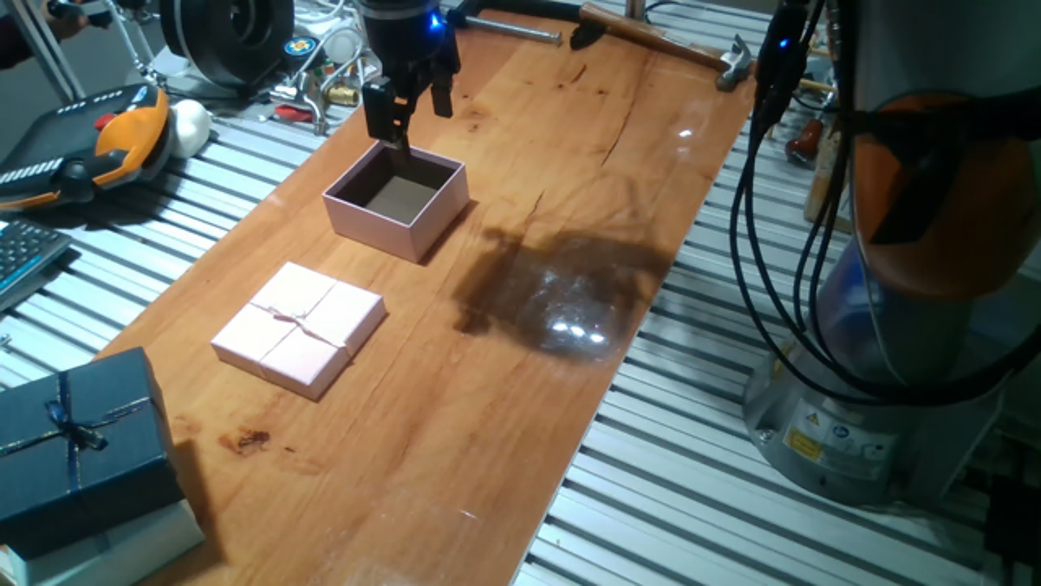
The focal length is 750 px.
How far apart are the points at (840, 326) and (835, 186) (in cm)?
17.8
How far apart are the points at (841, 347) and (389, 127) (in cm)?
48.0
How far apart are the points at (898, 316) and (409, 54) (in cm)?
49.2
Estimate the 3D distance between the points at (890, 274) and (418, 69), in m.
0.492
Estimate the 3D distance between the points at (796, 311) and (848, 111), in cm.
26.1
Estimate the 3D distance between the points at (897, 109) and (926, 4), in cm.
6.4
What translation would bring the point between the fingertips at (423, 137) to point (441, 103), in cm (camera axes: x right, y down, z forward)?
1.9, -4.1, 1.1
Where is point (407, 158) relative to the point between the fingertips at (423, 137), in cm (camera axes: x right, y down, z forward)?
-1.3, 3.0, -3.7
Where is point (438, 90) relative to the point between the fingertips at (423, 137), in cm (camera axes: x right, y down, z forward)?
1.7, -5.3, -0.1
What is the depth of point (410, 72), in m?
0.761
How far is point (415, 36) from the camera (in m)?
0.716
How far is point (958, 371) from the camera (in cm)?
65.9
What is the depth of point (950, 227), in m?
0.484
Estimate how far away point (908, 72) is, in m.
0.471
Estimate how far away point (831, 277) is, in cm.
69.6
